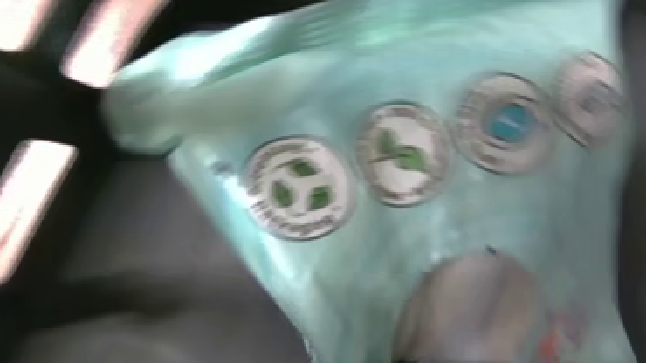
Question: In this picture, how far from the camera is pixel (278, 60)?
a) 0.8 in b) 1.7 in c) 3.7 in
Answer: c

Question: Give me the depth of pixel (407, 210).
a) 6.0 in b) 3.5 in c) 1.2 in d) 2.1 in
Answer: b

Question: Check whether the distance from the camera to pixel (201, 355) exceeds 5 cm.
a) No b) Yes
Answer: b

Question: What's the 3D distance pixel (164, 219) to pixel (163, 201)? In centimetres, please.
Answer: 0.3 cm.

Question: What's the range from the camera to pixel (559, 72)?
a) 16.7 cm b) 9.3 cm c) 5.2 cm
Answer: b

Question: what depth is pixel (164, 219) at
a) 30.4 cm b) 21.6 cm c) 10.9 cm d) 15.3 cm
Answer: c

